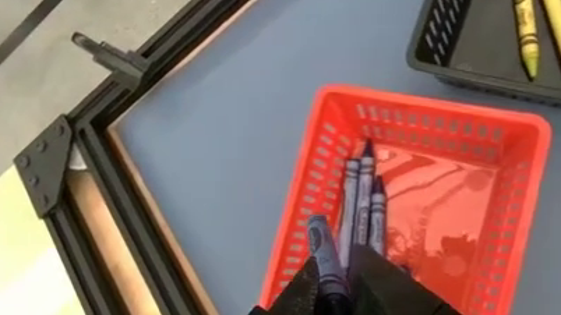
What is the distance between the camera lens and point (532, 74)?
25.8 centimetres

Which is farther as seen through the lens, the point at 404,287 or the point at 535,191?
the point at 535,191

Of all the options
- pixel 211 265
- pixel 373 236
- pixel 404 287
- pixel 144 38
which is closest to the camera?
pixel 404 287

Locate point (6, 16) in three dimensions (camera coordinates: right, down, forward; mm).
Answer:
(-922, -474, 1531)

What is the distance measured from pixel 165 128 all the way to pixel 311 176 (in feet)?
0.474

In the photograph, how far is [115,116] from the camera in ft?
1.166

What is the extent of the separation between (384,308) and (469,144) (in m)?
0.196

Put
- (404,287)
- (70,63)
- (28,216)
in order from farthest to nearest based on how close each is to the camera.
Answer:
(70,63), (28,216), (404,287)

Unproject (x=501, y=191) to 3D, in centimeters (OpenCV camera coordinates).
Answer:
(11.8, 1.9, 24.2)

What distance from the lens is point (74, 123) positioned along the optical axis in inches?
13.78

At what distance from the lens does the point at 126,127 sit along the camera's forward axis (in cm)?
35.5

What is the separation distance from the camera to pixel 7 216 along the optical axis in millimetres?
371

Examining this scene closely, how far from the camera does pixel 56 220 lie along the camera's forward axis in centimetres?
33.9

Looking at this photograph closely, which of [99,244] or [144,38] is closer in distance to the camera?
[99,244]

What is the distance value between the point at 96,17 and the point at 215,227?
1.243 metres

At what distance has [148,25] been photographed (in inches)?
49.78

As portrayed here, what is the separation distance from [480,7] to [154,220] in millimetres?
256

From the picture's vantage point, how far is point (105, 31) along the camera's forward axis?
4.350 feet

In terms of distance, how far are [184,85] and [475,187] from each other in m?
0.215

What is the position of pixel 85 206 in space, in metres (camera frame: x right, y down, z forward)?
(-0.150, 0.038, 0.344)

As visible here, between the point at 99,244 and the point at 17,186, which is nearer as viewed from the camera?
the point at 99,244

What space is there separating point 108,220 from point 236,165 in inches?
4.30

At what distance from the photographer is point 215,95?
0.334m
